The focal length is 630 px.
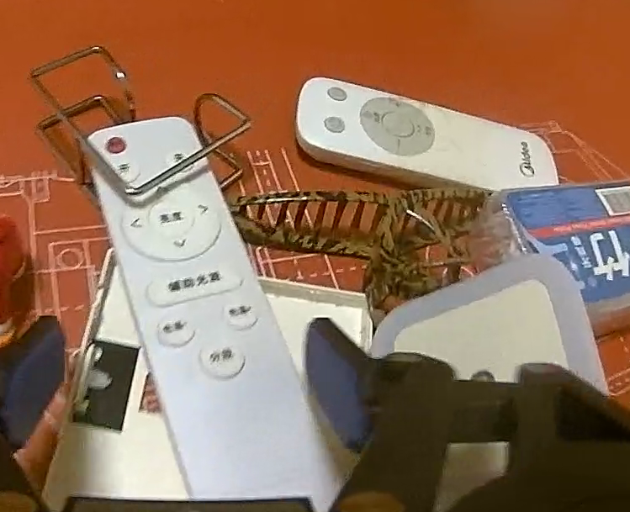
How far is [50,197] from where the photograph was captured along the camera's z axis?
0.205 metres

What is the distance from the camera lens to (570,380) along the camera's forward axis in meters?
0.098

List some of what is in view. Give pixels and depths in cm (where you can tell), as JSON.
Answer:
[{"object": "white card", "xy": [315, 307]}, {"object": "wire clip", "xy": [122, 112]}, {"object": "long white remote", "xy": [202, 307], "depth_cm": 17.6}]

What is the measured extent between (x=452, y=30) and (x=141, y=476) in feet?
0.876

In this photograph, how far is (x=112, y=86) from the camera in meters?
0.239

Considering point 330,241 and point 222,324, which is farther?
point 330,241

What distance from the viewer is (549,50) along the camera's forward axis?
1.091 feet

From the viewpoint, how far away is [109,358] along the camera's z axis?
179 mm

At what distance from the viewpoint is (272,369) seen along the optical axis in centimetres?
17.1

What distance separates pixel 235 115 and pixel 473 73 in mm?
131

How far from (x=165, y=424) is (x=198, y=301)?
3.8 cm

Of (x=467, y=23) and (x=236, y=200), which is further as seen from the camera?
(x=467, y=23)

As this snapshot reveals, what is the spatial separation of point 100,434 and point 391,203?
0.121 meters

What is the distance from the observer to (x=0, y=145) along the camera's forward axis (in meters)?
0.211

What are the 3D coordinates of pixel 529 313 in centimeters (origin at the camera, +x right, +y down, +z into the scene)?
(5.9, 1.7, 16.5)

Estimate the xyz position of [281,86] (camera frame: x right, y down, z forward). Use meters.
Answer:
(-0.014, -0.073, 0.262)

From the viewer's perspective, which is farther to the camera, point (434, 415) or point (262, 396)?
point (262, 396)

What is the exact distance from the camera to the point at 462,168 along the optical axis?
0.241 m
